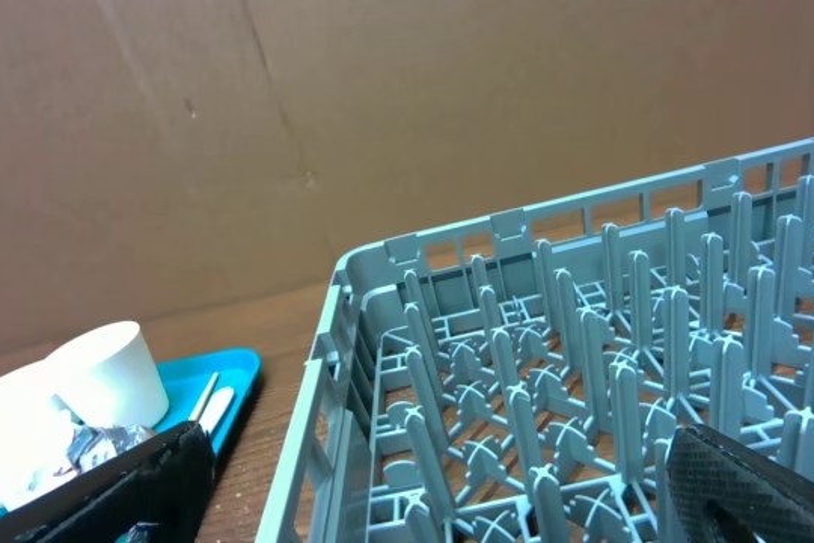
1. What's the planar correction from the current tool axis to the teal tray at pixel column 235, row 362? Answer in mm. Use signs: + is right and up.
-203, -210
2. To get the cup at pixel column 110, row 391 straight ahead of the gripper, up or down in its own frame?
down
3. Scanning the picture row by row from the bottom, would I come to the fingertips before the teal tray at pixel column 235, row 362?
yes
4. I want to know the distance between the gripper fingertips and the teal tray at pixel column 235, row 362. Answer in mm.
436
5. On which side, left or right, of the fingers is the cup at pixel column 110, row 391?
left
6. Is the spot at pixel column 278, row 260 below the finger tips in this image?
no
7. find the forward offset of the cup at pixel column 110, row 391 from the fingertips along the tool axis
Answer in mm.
250
